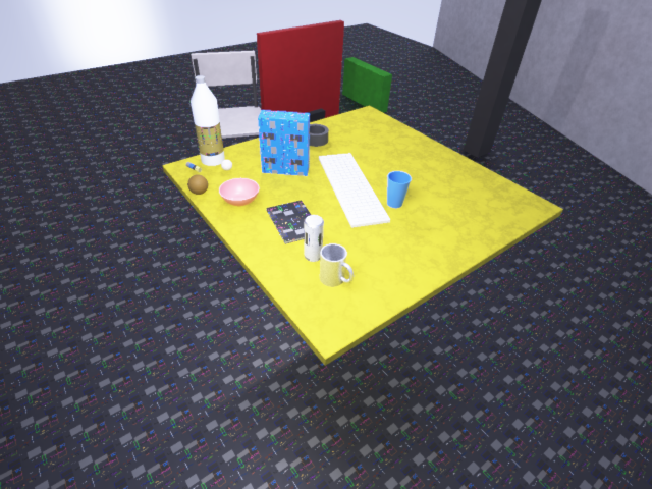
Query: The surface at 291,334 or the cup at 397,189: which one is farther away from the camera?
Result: Probably the surface at 291,334.
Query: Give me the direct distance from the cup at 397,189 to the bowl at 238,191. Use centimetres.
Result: My estimate is 54 centimetres.
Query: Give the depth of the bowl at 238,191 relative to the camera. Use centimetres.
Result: Its depth is about 142 centimetres.
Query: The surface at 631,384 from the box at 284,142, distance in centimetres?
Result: I get 198 centimetres.
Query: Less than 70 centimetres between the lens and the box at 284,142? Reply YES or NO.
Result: NO.
